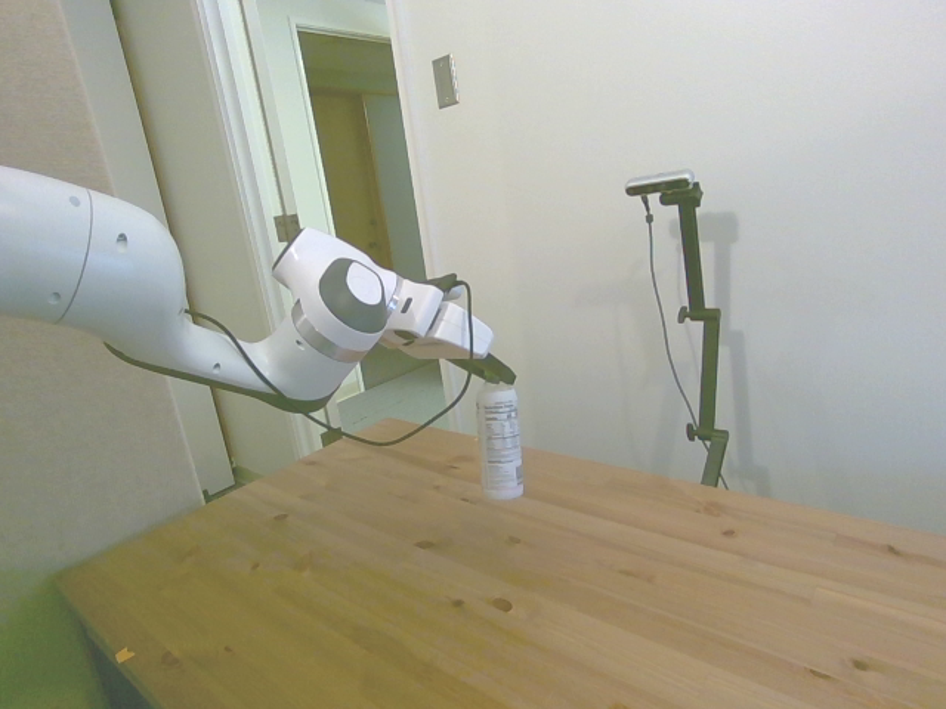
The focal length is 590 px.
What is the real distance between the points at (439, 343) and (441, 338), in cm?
5.4
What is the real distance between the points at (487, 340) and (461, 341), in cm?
3.4
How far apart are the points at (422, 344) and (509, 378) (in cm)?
13.4
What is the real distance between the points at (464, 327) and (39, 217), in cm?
41.8
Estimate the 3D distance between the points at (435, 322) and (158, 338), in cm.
29.8
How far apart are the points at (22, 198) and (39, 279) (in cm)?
5.5
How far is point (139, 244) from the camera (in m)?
0.45
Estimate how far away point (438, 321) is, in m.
0.70
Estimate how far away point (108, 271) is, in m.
0.44
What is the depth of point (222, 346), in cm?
60.8
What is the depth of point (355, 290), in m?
0.62
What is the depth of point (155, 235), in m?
0.47
